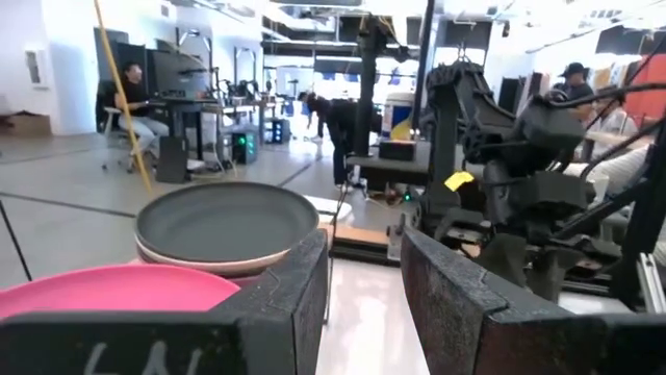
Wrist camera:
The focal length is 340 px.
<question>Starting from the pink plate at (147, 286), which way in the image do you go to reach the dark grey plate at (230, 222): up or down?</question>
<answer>Up</answer>
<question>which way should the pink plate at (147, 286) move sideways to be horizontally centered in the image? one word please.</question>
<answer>Right</answer>
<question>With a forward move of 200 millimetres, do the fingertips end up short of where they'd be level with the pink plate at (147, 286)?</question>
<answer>No</answer>
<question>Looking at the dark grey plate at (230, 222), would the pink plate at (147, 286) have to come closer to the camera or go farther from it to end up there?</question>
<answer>Farther</answer>
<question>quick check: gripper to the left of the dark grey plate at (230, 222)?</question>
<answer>No</answer>
